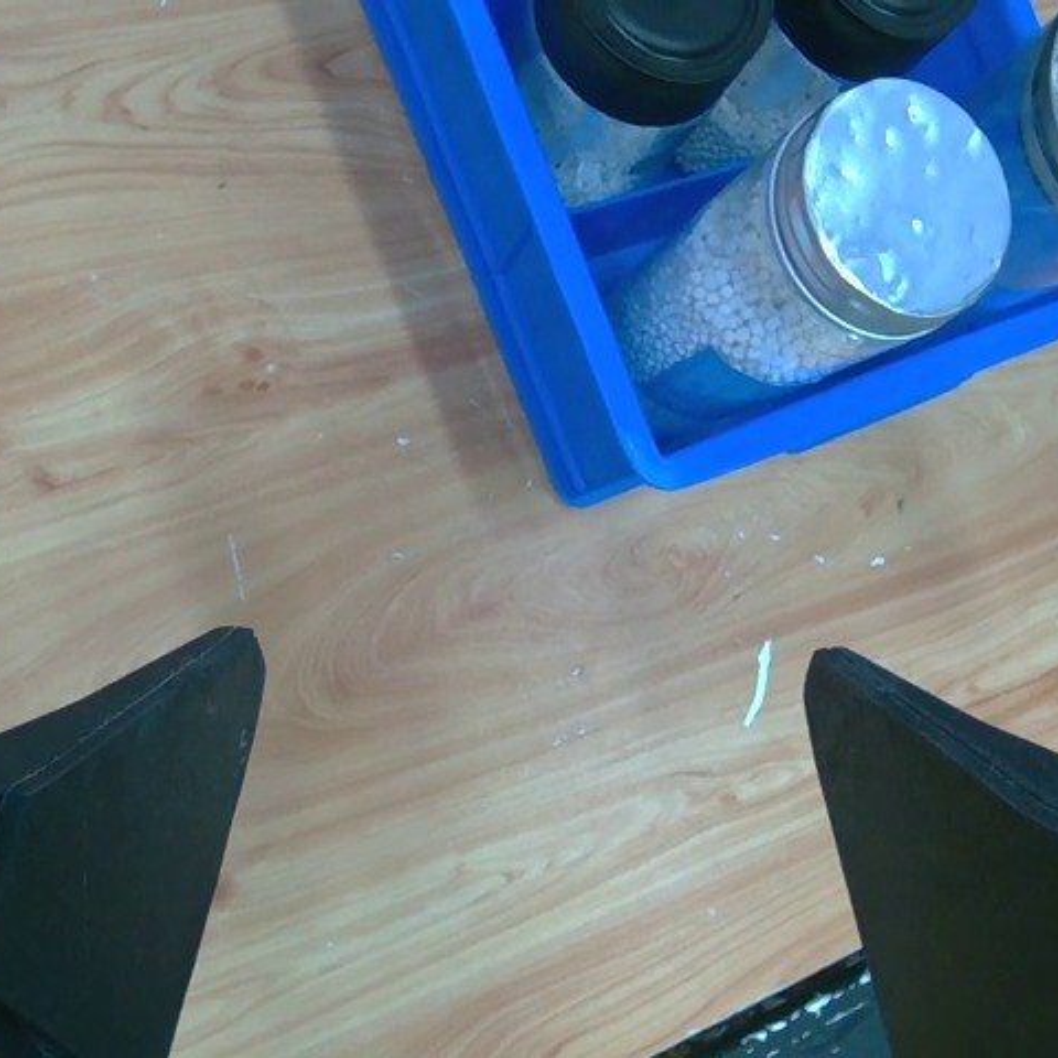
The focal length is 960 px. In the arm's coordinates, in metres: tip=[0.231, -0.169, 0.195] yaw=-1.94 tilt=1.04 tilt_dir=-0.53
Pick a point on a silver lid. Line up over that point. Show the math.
Silver lid: at (895, 192)
Where the gripper would land: (393, 667)
Offset right in the picture ≈ 0.090 m
Offset up in the picture ≈ 0.106 m
Picture right, in the arm's axes = (cos(yaw), sin(yaw)) = (cos(-1.94), sin(-1.94)) = (-0.361, -0.933)
Picture up, in the arm's axes = (-sin(yaw), cos(yaw)) = (0.933, -0.361)
Move = offset right × picture right + offset up × picture up = 0.090 × (-0.361, -0.933) + 0.106 × (0.933, -0.361) = (0.066, -0.122) m
Target = tip + move = (0.231, -0.169) + (0.066, -0.122) = (0.297, -0.291) m
Length of the move = √(0.066² + (-0.122)²) = 0.139 m
Lined up before moving (within 0.02 m)? 0.139 ≥ 0.02, so no
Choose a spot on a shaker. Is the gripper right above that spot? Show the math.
Shaker: at (843, 243)
Where the gripper would land: (393, 667)
Offset right in the picture ≈ 0.076 m
Offset up in the picture ≈ 0.092 m
Picture right, in the arm's axes = (cos(yaw), sin(yaw)) = (cos(-1.94), sin(-1.94)) = (-0.361, -0.933)
Picture up, in the arm's axes = (-sin(yaw), cos(yaw)) = (0.933, -0.361)
Move = offset right × picture right + offset up × picture up = 0.076 × (-0.361, -0.933) + 0.092 × (0.933, -0.361) = (0.058, -0.104) m
Target = tip + move = (0.231, -0.169) + (0.058, -0.104) = (0.289, -0.273) m
Length of the move = √(0.058² + (-0.104)²) = 0.119 m
Lined up (within 0.02 m)? 0.119 ≥ 0.02, so no
